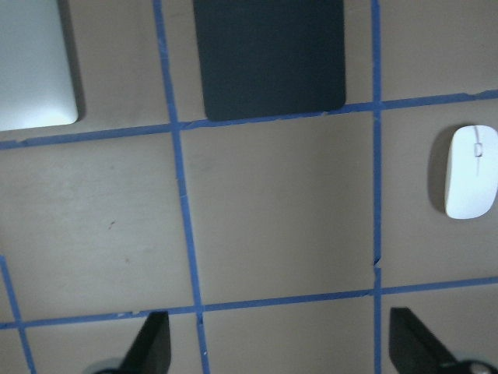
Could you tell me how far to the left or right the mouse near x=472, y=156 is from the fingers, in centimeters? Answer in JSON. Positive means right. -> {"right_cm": 25}
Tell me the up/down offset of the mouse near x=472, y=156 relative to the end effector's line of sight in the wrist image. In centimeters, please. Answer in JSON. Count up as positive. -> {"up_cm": 6}
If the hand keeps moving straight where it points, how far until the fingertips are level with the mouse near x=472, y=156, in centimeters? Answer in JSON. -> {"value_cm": 27}
